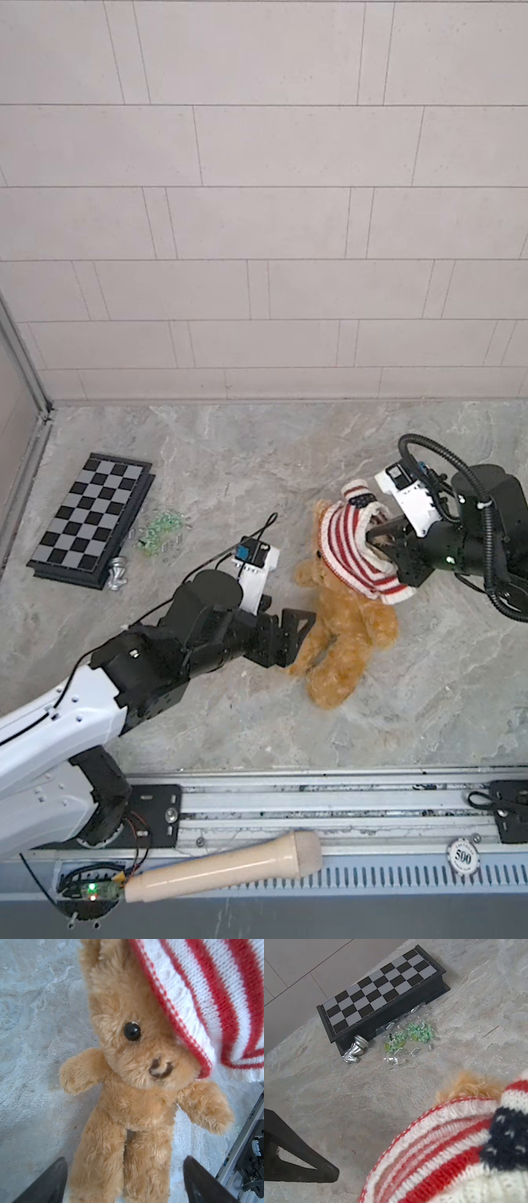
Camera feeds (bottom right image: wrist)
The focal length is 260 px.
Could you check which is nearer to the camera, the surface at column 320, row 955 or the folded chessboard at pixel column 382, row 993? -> the folded chessboard at pixel column 382, row 993
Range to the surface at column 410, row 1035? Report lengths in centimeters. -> 49.2 centimeters
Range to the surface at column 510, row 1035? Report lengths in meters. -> 0.411 meters
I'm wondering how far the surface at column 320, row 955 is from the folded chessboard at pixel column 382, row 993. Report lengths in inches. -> 9.2 inches
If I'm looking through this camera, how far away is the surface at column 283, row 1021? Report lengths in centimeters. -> 70.7 centimeters
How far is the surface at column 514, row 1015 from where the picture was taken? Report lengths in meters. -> 0.432 meters
